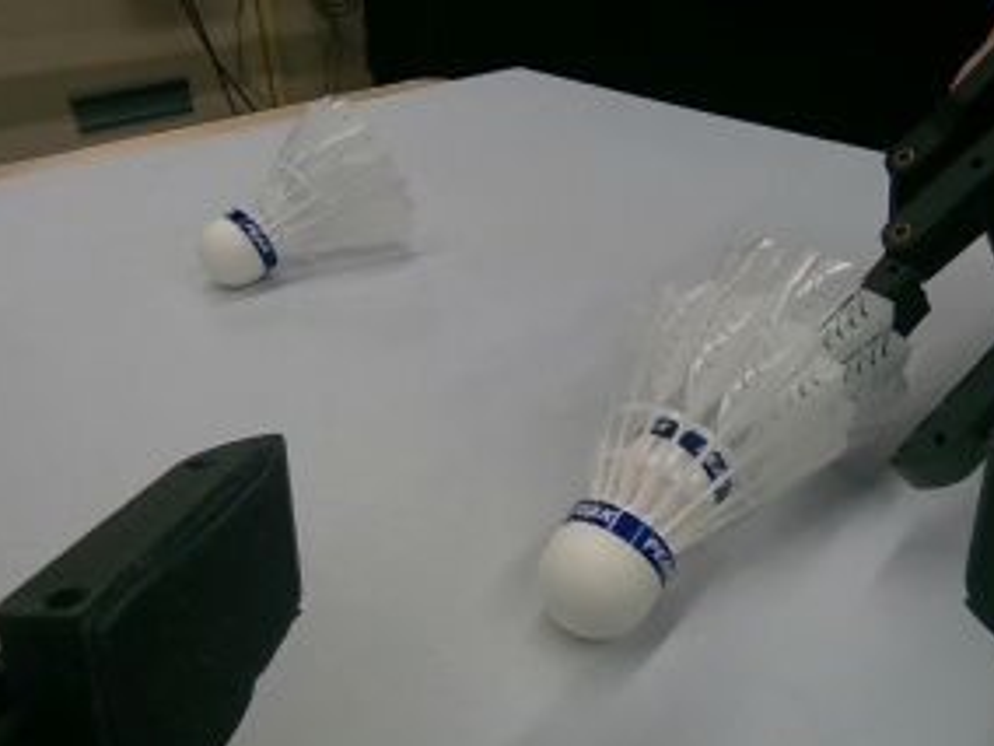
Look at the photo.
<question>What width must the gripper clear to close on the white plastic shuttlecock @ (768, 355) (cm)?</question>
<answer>4.6 cm.</answer>
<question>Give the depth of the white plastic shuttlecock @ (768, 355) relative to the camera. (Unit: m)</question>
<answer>0.170 m.</answer>
